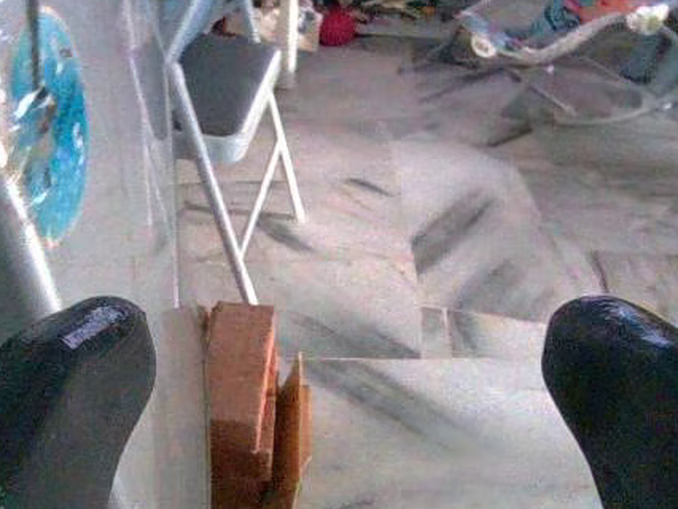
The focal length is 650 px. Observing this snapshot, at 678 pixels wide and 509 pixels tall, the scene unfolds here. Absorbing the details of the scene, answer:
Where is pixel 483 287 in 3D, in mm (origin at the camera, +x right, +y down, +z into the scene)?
(279, 65, 1284)

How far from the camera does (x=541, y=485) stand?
0.943 metres

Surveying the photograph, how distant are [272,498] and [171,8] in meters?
0.622

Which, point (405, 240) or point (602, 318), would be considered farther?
point (405, 240)

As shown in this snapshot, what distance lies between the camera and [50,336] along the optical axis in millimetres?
78

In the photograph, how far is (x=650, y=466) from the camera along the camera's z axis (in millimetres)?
78

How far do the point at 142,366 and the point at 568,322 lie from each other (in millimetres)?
68

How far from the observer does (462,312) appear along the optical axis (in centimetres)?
121.9

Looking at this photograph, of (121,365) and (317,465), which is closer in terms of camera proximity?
(121,365)

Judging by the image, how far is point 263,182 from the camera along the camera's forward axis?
1.173 metres

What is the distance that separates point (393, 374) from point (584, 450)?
1.004 metres

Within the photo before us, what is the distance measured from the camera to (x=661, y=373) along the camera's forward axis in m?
0.078

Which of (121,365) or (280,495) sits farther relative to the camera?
(280,495)

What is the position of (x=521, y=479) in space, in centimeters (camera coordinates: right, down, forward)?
(26.5, 33.0, 94.8)

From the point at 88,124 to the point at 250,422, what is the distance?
573 millimetres

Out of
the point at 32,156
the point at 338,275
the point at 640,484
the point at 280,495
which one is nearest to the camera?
the point at 640,484

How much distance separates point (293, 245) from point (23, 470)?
4.198 ft

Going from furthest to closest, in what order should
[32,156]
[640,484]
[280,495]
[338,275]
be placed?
1. [338,275]
2. [280,495]
3. [32,156]
4. [640,484]

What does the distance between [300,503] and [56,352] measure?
88.1cm

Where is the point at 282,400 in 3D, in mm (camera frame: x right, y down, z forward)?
(-84, 215, 947)

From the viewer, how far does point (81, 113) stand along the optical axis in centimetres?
24.4

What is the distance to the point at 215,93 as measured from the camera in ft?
3.216

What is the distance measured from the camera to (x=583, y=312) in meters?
0.102
